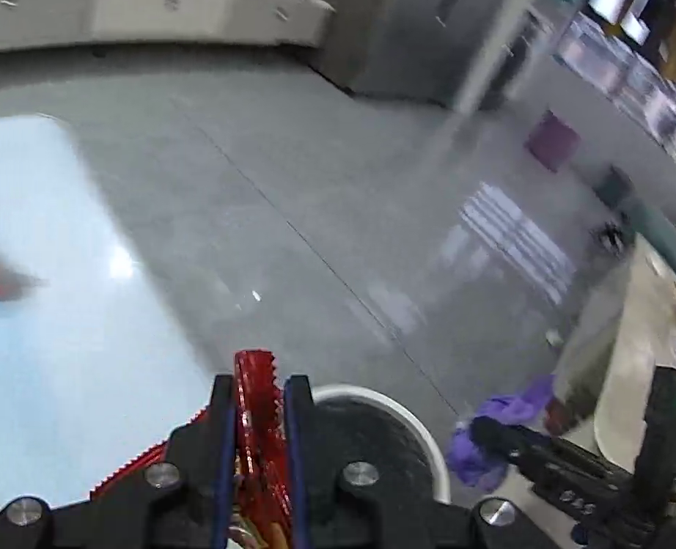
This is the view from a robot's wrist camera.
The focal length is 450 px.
Checking: how far is the spot at pixel 345,88 from the red wrapper at 262,481? Answer: The estimated distance from the red wrapper at 262,481 to the spot at pixel 345,88 is 7.3 ft.
Could you estimate how far the red wrapper at 262,481 is from the camera? Answer: Seen from the camera, the red wrapper at 262,481 lies at a depth of 0.3 ft.
Give the depth of the spot at pixel 117,109 relative to the camera. Answer: The camera depth at the spot at pixel 117,109 is 4.1 ft.
Which is more close to camera, the spot at pixel 114,111 or the spot at pixel 240,39? Answer: Between the spot at pixel 114,111 and the spot at pixel 240,39, the one that comes first in depth is the spot at pixel 114,111.
Estimate the distance between the camera and the spot at pixel 103,357. Answer: From the viewpoint of this photo, the spot at pixel 103,357 is 0.8 ft away.
From the camera, how far is the spot at pixel 345,88? Answer: The depth of the spot at pixel 345,88 is 6.9 ft.
For the log: distance between the spot at pixel 103,357 and the spot at pixel 114,111? Answer: The real-world distance between the spot at pixel 103,357 and the spot at pixel 114,111 is approximately 4.2 ft.
